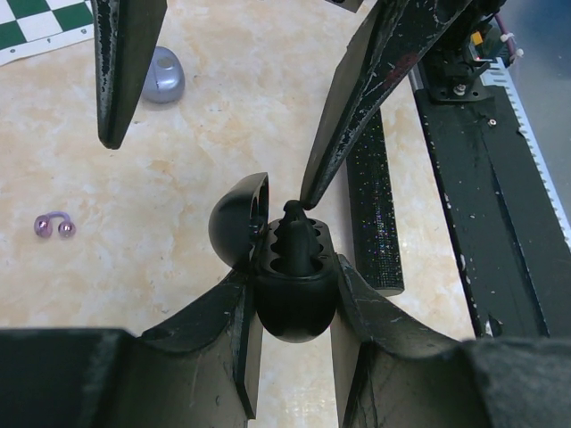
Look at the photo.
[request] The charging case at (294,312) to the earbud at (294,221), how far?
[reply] 0.029 meters
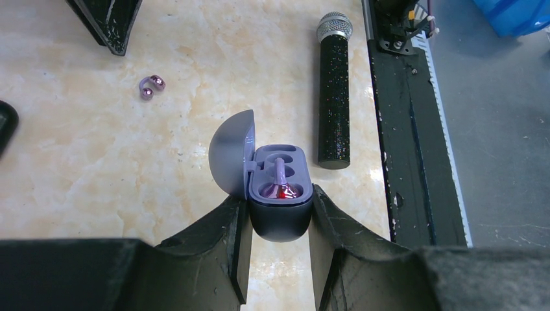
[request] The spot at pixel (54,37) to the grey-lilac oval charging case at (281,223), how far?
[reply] 0.354 meters
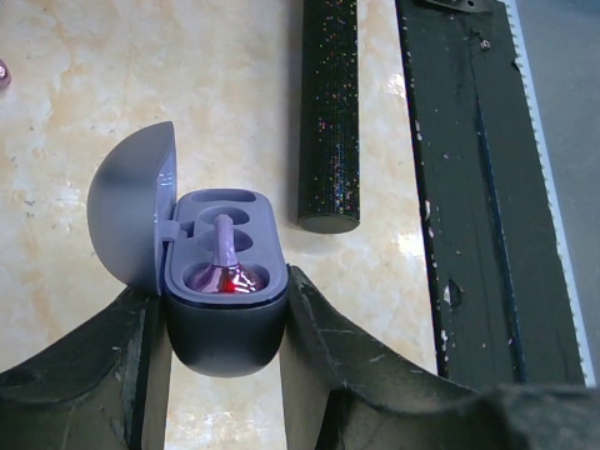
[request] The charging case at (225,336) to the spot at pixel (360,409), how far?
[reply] 0.051 meters
